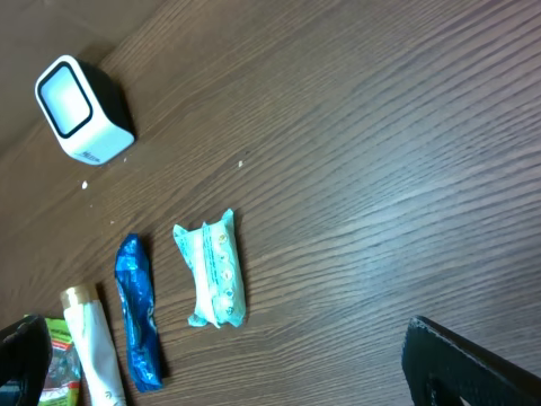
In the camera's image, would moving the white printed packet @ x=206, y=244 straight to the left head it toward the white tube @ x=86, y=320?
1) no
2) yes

2

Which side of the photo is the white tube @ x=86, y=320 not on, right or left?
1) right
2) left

1

